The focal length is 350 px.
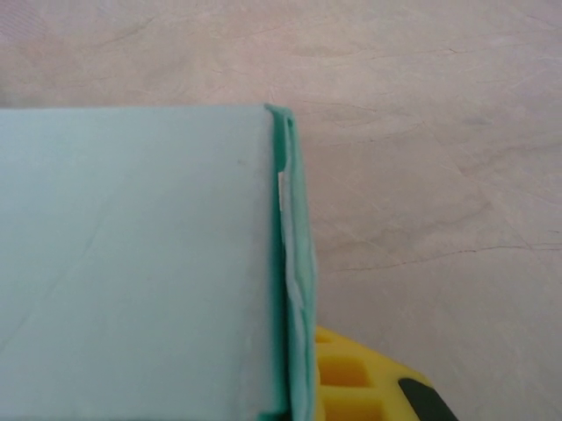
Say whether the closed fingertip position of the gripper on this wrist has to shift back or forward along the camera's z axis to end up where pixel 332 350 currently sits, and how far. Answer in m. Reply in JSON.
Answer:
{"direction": "back", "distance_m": 0.019}

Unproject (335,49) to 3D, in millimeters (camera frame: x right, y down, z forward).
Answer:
(41, -114, 241)

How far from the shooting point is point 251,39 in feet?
0.880

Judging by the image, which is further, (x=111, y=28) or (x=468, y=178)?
(x=111, y=28)

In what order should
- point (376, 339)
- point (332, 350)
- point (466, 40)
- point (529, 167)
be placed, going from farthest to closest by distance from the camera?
1. point (466, 40)
2. point (529, 167)
3. point (376, 339)
4. point (332, 350)

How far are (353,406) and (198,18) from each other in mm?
324

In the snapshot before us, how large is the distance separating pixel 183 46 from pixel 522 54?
0.241m

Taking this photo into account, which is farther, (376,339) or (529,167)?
(529,167)

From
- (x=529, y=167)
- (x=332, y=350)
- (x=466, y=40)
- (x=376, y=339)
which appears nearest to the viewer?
(x=332, y=350)

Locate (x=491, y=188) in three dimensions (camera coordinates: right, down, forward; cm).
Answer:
(10.4, -1.2, 16.7)

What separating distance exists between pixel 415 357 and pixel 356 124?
0.421ft

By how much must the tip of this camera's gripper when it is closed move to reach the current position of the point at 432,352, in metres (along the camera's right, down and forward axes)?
(0.061, 0.021, 0.045)

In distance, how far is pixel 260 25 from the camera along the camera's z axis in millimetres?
275

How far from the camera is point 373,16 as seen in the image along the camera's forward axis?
0.825 ft

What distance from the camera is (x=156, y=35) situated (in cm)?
30.0

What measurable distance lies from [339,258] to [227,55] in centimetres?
18.5

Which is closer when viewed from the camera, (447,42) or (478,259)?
(478,259)

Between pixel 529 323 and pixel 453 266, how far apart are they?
1.34 inches

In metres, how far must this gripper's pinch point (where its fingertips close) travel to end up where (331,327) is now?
0.063

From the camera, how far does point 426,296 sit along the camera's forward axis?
0.148m

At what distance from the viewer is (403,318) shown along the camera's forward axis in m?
0.146

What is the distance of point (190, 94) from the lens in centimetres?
24.9

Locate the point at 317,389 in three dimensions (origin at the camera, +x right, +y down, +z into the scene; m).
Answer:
(0.007, 0.032, 0.061)

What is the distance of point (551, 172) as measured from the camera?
164 mm

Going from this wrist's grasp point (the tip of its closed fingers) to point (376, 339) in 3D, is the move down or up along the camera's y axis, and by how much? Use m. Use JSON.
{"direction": "down", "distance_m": 0.019}

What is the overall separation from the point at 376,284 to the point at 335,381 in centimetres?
8.9

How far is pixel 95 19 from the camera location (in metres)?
0.338
